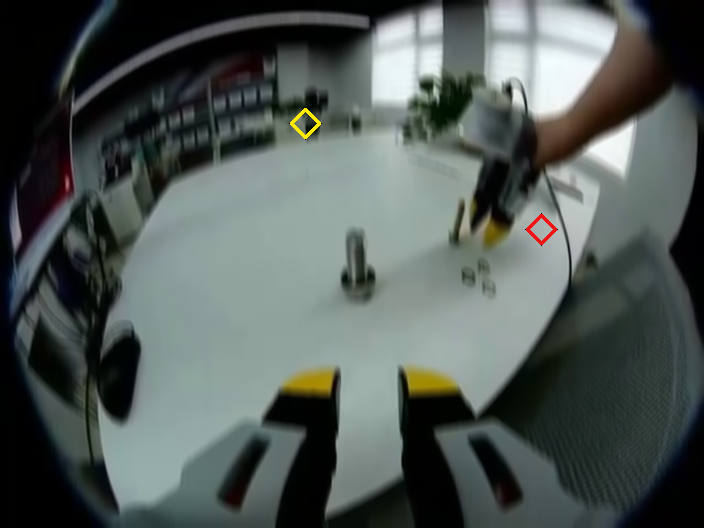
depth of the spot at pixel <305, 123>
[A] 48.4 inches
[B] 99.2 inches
B

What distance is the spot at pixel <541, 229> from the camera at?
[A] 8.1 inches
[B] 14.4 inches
B

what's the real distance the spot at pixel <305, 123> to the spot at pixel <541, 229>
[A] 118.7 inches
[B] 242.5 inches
A

